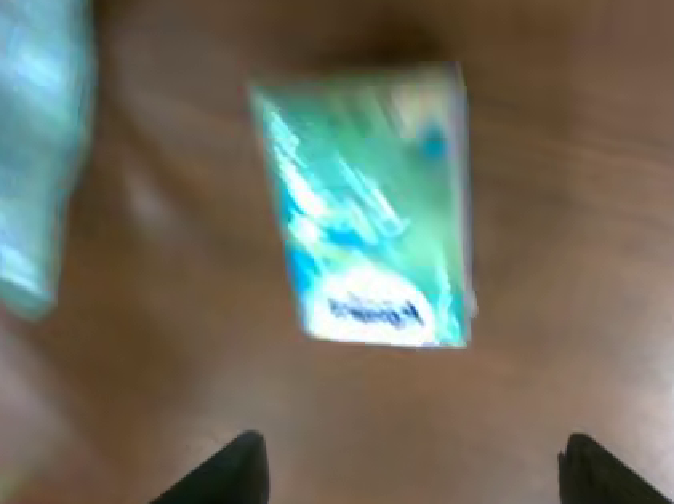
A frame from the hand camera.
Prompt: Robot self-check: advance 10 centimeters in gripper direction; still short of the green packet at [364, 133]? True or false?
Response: False.

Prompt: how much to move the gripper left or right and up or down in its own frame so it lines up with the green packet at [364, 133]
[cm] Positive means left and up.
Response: (+1.2, +4.9)

